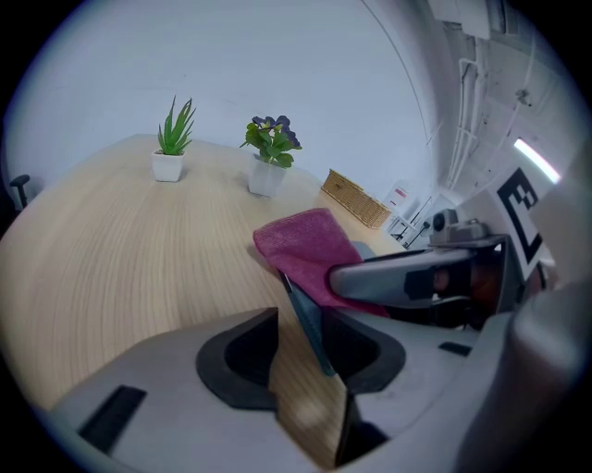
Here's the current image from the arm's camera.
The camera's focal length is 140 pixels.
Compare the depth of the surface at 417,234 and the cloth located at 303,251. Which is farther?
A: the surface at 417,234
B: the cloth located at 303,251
A
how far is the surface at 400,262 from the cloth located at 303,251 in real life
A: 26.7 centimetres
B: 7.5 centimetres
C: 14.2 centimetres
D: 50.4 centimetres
B
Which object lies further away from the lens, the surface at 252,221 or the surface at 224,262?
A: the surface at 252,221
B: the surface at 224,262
A
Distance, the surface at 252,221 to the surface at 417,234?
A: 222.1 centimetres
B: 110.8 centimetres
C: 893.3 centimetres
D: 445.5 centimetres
D
